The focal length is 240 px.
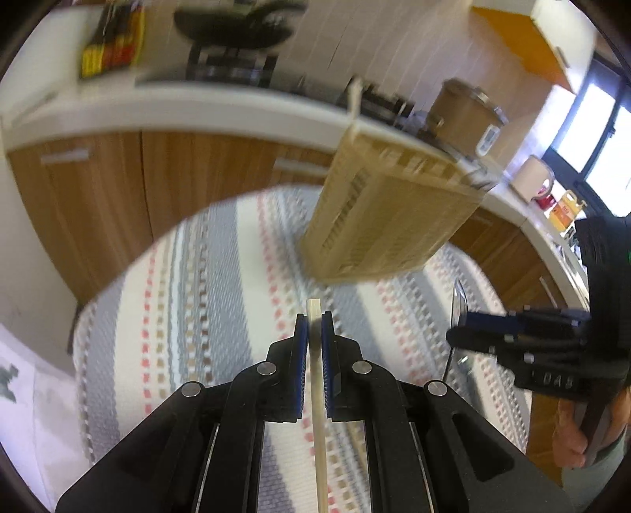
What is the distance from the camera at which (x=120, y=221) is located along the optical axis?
37.7 centimetres

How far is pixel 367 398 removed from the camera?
0.07 meters

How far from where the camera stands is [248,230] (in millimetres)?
277

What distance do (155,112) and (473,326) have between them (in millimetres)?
436

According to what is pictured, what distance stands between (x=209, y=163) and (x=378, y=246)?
297 mm

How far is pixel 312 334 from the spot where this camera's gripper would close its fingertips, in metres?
0.009

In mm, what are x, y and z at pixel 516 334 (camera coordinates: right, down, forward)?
(134, 48, 115)

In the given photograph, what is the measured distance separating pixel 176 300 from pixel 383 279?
0.772 ft

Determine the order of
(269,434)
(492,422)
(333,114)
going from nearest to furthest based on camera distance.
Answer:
(269,434)
(492,422)
(333,114)

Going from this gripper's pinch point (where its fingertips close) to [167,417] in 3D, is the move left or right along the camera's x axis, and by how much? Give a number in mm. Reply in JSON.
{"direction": "left", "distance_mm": 44}

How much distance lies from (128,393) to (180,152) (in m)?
0.34

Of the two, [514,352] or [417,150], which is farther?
[417,150]

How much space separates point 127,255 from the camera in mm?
448

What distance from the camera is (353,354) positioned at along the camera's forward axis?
9.0 cm

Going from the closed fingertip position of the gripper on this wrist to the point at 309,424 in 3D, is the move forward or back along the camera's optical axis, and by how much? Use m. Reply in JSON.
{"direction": "forward", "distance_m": 0.037}

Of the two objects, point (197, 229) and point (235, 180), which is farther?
point (235, 180)

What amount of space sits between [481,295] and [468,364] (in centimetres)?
14.8

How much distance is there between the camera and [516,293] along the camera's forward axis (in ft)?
2.12

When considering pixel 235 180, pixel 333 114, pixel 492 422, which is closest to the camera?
pixel 492 422

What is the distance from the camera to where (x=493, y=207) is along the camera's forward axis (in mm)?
523

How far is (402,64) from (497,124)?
436mm

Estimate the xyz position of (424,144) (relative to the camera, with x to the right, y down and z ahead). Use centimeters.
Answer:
(24.2, -25.8, 45.1)

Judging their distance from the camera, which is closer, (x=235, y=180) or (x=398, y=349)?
(x=398, y=349)

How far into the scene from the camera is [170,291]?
0.20m

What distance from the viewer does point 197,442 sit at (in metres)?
0.05

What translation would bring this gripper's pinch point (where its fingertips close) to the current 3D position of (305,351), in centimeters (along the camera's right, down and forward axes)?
(-0.4, 0.3, -3.4)

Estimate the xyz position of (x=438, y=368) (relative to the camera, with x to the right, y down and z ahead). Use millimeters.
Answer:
(143, 124, 236)
